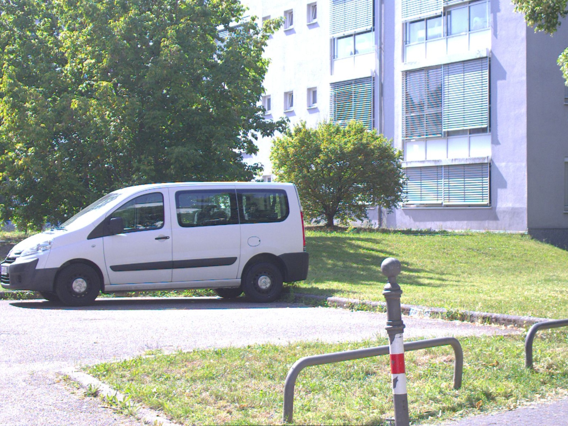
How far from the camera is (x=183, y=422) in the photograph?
7.64 m

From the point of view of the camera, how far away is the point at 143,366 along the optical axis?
32.4 feet

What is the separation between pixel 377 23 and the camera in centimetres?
4094

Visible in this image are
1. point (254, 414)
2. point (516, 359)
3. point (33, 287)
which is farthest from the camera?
point (33, 287)

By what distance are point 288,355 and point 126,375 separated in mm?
1450

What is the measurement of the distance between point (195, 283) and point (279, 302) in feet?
4.77

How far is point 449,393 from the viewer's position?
8711mm

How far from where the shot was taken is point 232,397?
8.43 meters

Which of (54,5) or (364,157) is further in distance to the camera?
(364,157)

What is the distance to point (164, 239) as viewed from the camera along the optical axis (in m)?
18.8

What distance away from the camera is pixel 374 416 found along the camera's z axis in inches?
316

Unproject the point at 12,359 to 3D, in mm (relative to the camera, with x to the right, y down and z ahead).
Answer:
(-2495, 1334, 11178)

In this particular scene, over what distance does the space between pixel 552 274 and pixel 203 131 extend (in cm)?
820

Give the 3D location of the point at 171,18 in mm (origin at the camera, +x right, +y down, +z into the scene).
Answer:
(-2695, -4620, 29119)

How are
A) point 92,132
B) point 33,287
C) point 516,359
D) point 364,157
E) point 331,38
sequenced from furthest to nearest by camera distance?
point 331,38 > point 364,157 > point 92,132 > point 33,287 > point 516,359

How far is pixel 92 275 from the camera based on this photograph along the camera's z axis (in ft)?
60.9

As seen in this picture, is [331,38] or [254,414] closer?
[254,414]

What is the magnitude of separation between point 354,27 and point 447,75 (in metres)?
5.74

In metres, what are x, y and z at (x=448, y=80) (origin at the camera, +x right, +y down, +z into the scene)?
(5.63, -4.51, 41.55)

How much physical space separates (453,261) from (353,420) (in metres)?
19.6

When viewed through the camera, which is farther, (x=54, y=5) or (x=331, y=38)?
(x=331, y=38)

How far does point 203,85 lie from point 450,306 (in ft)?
46.8

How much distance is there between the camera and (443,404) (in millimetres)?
8409
